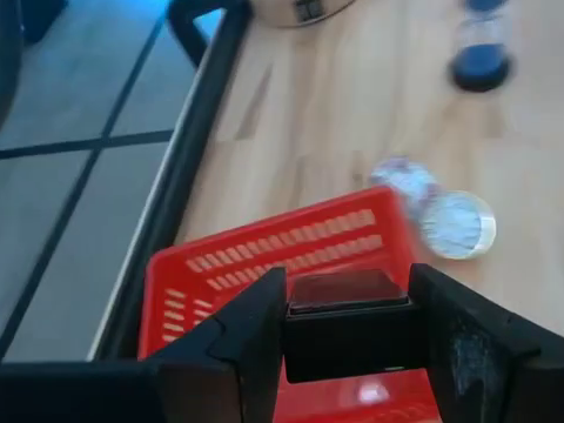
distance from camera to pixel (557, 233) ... 21 centimetres
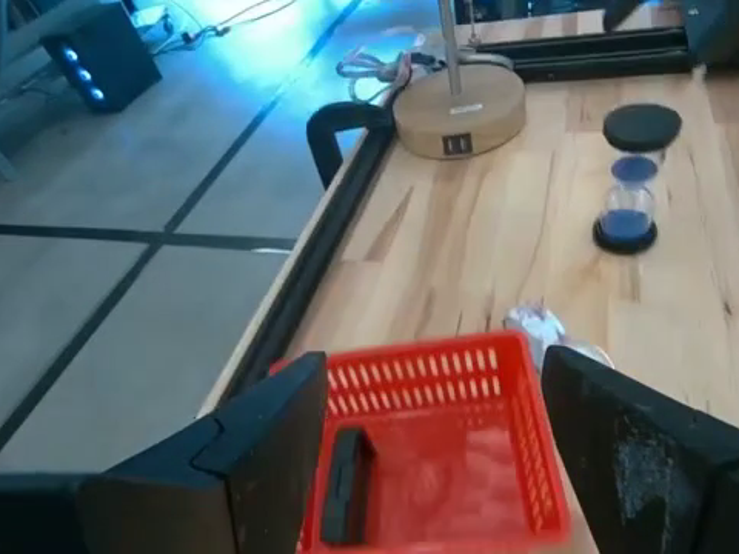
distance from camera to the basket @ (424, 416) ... 31 centimetres
